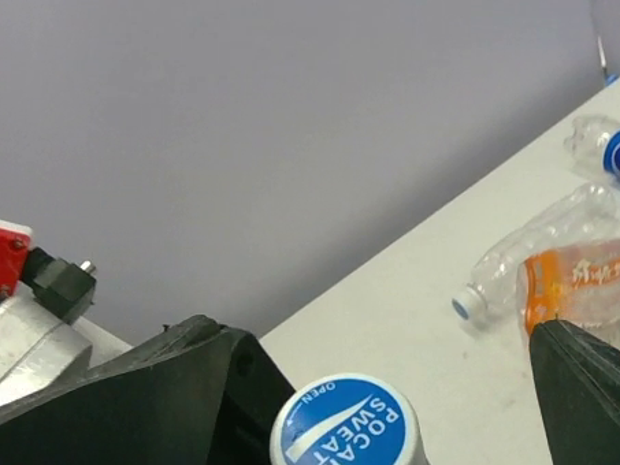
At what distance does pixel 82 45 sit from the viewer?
0.608 meters

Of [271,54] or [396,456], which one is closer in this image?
[396,456]

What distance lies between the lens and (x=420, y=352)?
2.048 ft

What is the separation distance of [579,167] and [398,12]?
29.1 cm

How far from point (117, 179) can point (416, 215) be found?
39.2 centimetres

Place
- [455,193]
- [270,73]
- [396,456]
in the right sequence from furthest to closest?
[455,193] → [270,73] → [396,456]

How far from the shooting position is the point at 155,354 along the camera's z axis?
0.385 feet

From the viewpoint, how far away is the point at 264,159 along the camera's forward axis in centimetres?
72.0

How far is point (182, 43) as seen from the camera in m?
0.638

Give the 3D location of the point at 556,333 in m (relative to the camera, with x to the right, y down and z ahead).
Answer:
(0.055, 0.022, 0.126)

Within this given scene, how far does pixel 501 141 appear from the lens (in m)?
0.834

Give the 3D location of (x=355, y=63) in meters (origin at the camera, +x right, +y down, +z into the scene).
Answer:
(0.056, -0.200, 0.711)

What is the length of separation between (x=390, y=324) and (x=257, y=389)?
487 mm

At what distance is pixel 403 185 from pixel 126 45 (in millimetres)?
377

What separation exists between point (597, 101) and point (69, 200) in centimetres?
68.5

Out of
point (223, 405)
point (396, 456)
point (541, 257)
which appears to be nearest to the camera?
point (396, 456)

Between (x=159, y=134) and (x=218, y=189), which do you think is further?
(x=218, y=189)

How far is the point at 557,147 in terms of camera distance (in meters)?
0.766

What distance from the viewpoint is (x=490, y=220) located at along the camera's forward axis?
2.375ft

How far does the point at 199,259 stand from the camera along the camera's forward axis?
74.3 centimetres

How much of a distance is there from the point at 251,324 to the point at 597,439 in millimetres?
727

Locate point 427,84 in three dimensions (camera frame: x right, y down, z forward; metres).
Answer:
(0.152, -0.190, 0.756)
